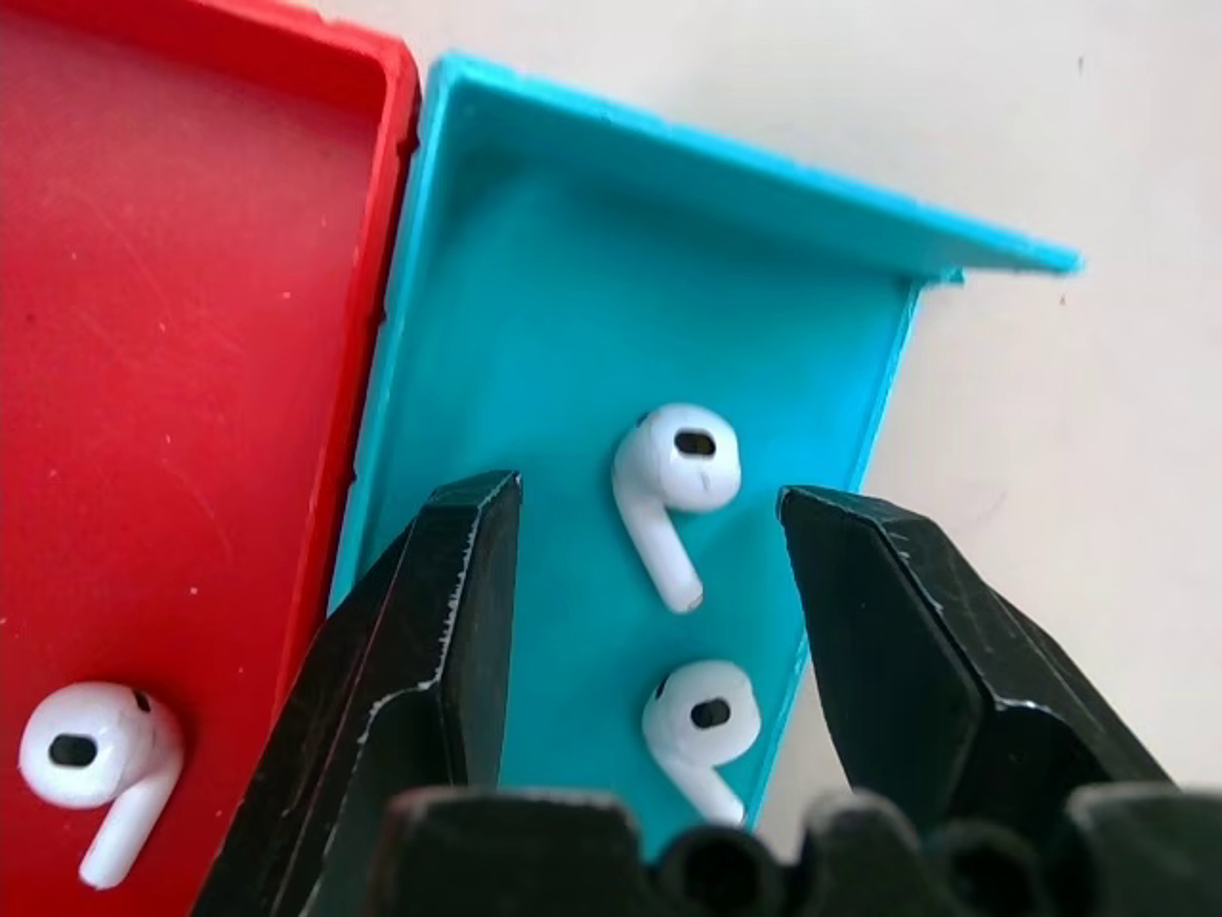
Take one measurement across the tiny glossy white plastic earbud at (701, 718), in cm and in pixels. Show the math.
True size ≈ 2.3 cm
Endpoints: (687, 799), (712, 662)
Size in pixels = √((712 - 687)² + (799 - 662)²) = 139 px
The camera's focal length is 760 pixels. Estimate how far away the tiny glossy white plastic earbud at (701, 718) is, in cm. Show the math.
Distance from the camera = focal length · true size / size in pixels = 760 · 2.3 / 139 = 12.6 cm
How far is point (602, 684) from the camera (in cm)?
11.8
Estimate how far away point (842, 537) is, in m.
0.085
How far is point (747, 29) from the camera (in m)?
0.111
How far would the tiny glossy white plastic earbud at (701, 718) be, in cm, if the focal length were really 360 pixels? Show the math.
Distance from the camera = focal length · true size / size in pixels = 360 · 2.3 / 139 = 6.0 cm
